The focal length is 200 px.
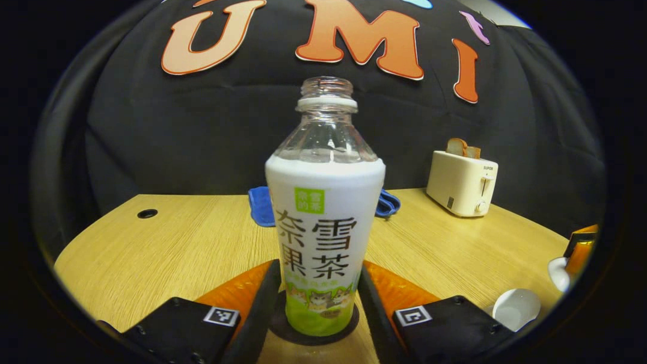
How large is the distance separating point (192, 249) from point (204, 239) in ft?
0.111

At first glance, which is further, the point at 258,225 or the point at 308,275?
the point at 258,225

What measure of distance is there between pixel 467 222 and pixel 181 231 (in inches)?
22.94

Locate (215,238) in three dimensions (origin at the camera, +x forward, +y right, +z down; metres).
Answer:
(0.259, -0.171, 0.102)

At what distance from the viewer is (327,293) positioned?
0.100 m

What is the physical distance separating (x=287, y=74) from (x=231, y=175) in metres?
0.301

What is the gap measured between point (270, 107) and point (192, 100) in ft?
0.636

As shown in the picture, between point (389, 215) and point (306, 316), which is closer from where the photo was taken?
point (306, 316)

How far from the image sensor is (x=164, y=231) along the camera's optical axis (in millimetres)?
243

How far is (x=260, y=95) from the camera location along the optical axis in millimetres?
370

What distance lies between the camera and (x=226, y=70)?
32.2 centimetres

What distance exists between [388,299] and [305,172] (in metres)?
0.093

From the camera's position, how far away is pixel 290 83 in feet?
1.228

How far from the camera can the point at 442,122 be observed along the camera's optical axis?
0.493m

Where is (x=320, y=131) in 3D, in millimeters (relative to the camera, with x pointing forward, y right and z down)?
(88, -1, -27)

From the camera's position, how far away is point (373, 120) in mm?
458

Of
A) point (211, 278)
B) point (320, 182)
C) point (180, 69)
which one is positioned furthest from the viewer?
point (180, 69)

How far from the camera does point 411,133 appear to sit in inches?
19.95

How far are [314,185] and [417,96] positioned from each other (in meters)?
0.557

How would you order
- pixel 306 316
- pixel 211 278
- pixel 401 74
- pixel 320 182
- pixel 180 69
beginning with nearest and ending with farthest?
pixel 320 182
pixel 306 316
pixel 211 278
pixel 180 69
pixel 401 74

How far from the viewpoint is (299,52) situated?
1.121 feet

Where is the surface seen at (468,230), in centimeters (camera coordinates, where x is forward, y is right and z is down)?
(30.6, 30.6, 11.4)
